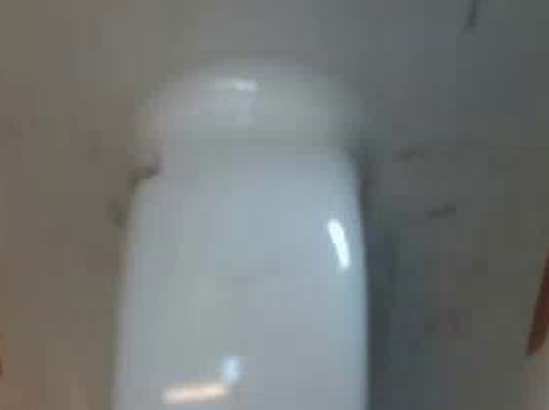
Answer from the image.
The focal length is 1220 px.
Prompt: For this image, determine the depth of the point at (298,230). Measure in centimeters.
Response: 8.0 centimeters

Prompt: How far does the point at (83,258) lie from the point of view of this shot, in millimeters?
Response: 104 millimeters

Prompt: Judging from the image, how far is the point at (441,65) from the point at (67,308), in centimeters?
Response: 4.0 centimeters

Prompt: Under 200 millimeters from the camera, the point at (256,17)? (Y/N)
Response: Y

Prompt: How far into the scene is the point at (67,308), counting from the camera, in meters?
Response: 0.111 meters

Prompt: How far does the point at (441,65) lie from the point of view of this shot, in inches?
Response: 3.8 inches

